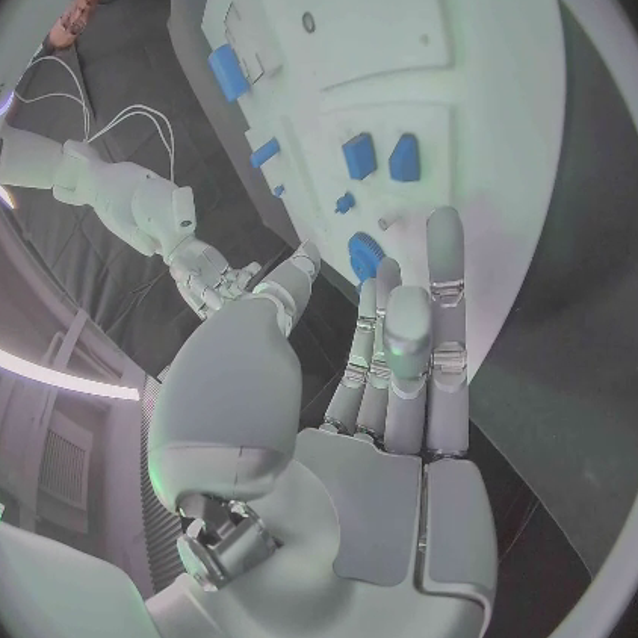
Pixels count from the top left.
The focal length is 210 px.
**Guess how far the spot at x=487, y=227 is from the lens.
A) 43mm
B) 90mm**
B)

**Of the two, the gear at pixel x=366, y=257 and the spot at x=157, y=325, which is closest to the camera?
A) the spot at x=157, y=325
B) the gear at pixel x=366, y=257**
B)

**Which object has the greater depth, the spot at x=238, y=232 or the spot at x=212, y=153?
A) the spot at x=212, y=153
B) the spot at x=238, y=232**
B)

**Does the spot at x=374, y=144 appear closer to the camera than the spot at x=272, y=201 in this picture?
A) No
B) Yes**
B)

